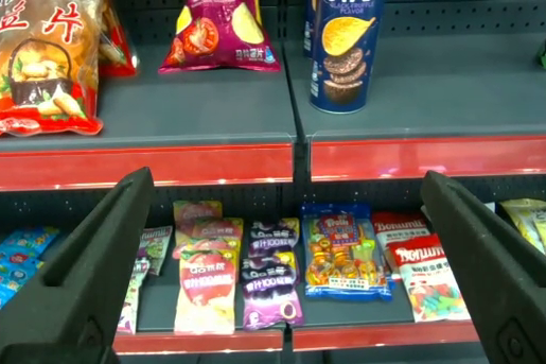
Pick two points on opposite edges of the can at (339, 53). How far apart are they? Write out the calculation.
Actual size ≈ 6.1 cm
Opposite edges: (313, 49), (372, 59)
Size in the image = √((372 − 313)² + (59 − 49)²) = 60 px
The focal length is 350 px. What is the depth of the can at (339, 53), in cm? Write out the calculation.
Distance = focal length × actual size ÷ size in the image = 350 × 6.1 ÷ 60 = 35.6 cm
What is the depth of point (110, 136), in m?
0.36
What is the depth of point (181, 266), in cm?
68.5
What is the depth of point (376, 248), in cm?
72.2
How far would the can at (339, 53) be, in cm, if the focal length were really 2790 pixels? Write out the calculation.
Distance = focal length × actual size ÷ size in the image = 2790 × 6.1 ÷ 60 = 283.6 cm
